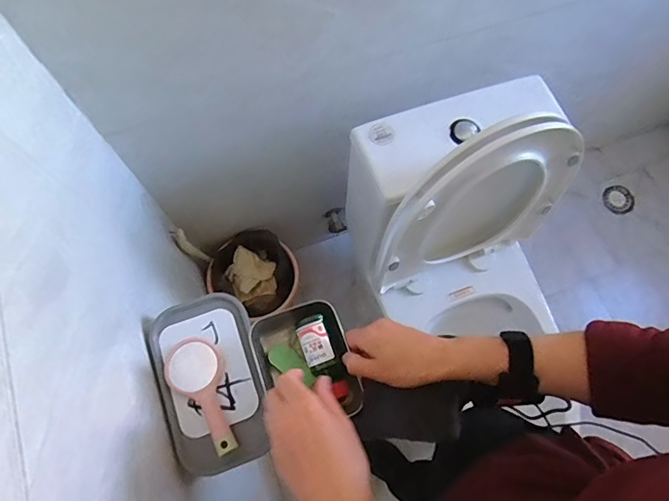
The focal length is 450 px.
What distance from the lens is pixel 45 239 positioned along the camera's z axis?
415 millimetres

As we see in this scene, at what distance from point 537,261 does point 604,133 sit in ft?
1.93

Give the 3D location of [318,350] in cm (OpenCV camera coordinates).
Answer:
(-1.8, 11.3, 50.7)

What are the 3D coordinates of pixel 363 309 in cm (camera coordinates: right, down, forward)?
(8.7, 17.6, 134.2)

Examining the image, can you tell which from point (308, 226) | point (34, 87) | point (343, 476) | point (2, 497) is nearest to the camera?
point (2, 497)

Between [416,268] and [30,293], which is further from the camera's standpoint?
[416,268]

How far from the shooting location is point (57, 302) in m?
0.40

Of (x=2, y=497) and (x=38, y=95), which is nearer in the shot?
(x=2, y=497)

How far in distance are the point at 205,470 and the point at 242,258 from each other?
0.68 metres

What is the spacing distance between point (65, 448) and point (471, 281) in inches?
32.87

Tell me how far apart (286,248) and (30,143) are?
724 millimetres

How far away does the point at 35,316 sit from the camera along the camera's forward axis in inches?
14.00

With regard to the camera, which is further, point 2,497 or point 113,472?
point 113,472

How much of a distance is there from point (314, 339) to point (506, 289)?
637 mm

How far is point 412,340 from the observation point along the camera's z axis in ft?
1.50

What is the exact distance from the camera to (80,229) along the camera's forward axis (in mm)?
499

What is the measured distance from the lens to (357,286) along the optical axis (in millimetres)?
1324

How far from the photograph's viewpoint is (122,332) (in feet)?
1.69

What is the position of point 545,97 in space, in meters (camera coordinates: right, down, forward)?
(0.367, -0.267, 0.783)

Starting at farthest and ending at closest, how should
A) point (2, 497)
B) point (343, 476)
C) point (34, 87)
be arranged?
1. point (34, 87)
2. point (343, 476)
3. point (2, 497)

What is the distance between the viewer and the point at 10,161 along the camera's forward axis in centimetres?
39.8

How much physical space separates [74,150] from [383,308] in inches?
25.28

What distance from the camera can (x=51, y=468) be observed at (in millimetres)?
308
